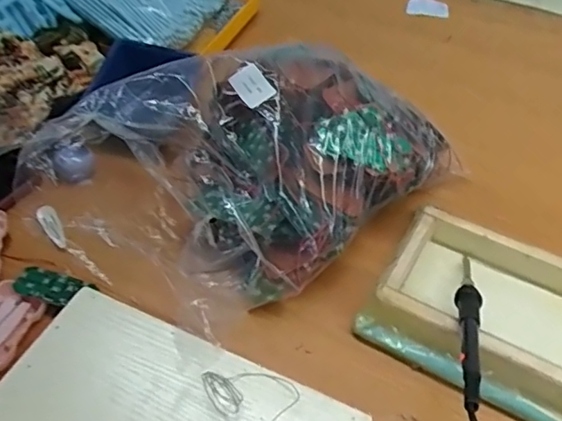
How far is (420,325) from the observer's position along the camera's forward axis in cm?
49.1

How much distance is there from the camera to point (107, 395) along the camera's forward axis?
16.36 inches

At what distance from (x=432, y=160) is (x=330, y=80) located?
0.476 feet

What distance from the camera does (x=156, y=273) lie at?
1.680 feet

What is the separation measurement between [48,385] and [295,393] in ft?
0.62

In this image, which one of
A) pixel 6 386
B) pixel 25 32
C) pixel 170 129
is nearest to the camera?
pixel 6 386

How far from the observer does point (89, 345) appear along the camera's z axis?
1.450 feet

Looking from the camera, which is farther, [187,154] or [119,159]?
[119,159]

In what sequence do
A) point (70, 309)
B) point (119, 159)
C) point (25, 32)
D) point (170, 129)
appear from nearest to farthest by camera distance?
point (70, 309) < point (170, 129) < point (119, 159) < point (25, 32)

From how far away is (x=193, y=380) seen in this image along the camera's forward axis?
42.4 centimetres

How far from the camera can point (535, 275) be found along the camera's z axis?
542mm

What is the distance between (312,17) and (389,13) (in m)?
0.17

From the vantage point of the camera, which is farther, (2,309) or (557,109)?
(557,109)

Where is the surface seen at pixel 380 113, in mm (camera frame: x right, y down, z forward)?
(103, -101, 575)

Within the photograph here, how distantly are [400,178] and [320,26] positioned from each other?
54.9cm

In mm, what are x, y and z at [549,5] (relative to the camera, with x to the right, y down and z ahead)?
(457, -351, 953)

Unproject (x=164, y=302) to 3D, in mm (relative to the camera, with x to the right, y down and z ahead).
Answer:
(-109, 86, 514)

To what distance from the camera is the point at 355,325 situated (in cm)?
51.4

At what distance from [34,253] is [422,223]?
0.40 meters

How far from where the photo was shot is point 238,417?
406mm

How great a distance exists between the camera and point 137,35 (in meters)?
0.74

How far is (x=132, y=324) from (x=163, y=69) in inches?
8.95

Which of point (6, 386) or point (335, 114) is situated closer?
point (6, 386)
